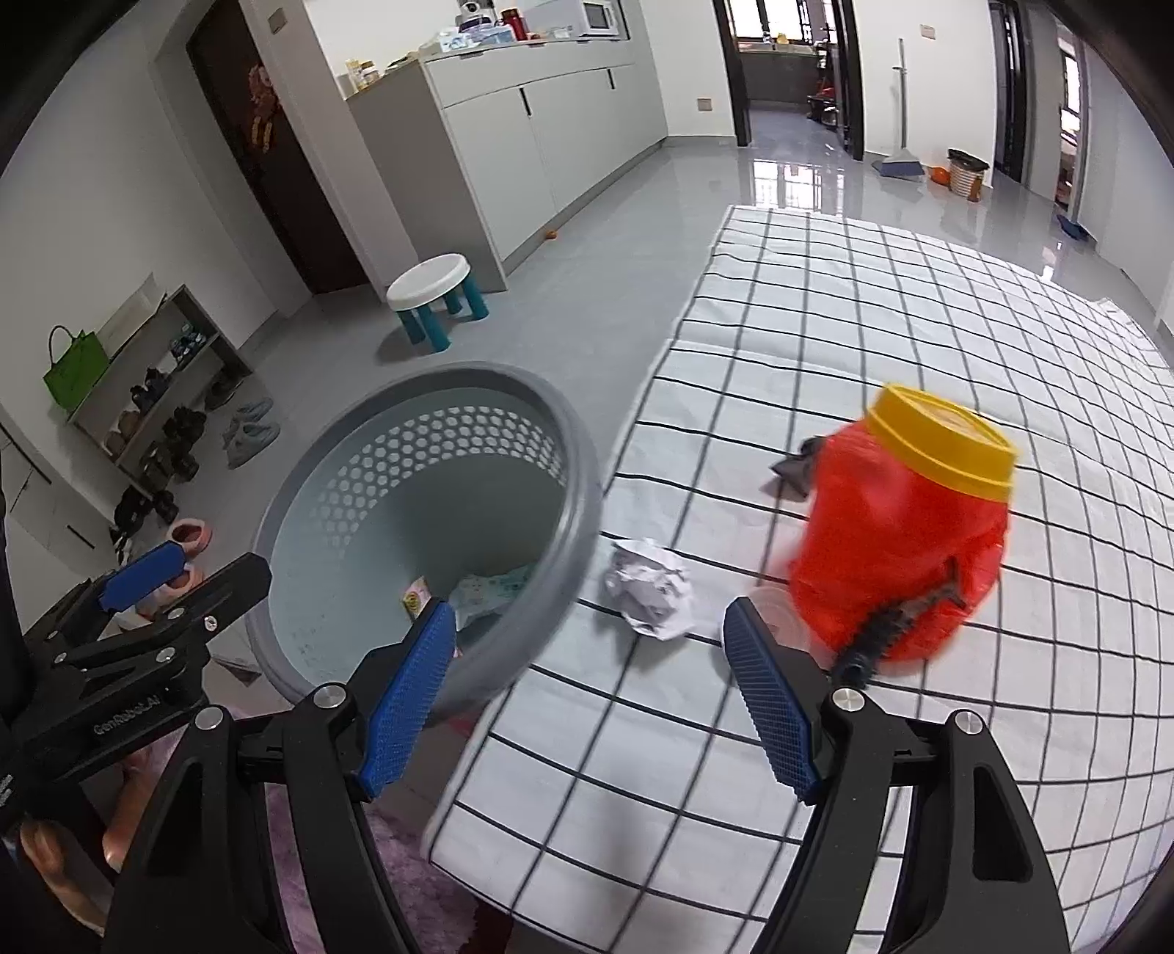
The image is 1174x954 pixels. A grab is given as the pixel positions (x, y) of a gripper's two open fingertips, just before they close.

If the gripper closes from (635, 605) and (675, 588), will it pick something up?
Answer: No

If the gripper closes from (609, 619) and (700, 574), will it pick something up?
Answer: Yes

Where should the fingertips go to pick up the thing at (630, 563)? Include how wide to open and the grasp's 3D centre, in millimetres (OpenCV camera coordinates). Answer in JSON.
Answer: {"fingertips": [[601, 598], [703, 583]], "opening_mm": 48, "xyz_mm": [29, 42, 206]}

